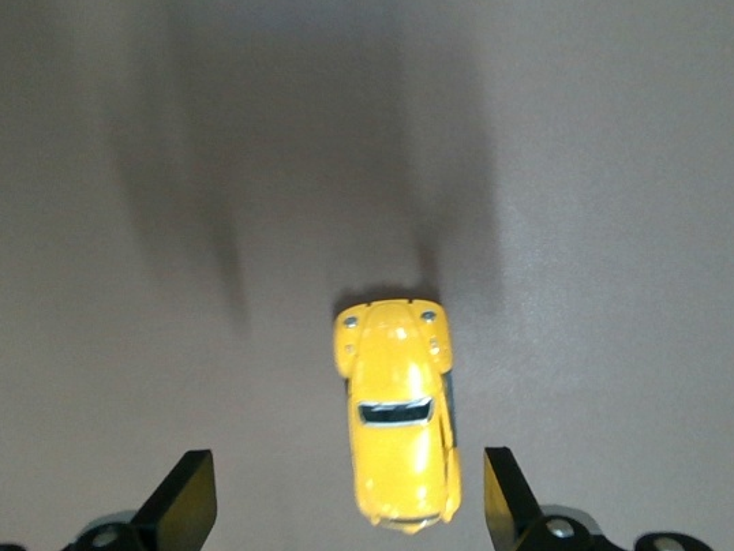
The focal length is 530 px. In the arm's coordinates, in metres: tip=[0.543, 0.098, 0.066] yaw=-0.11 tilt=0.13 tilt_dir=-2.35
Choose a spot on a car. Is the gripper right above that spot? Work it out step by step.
Car: at (400, 411)
Going straight down, the gripper lands at: (359, 422)
Gap right in the image ≈ 0.014 m
Gap up in the image ≈ 0.006 m
Image right, in the arm's axes = (cos(yaw), sin(yaw)) = (cos(-0.11), sin(-0.11)) = (0.994, -0.110)
Image up, in the arm's axes = (-sin(yaw), cos(yaw)) = (0.110, 0.994)
Move = gap right × image right + gap up × image up = 0.014 × (0.994, -0.110) + 0.006 × (0.110, 0.994) = (0.015, 0.004) m
New position = tip + move = (0.543, 0.098) + (0.015, 0.004) = (0.558, 0.102) m
Distance to move = √(0.015² + 0.004²) = 0.016 m
Lined up (within 0.02 m)? 0.016 < 0.02, so yes
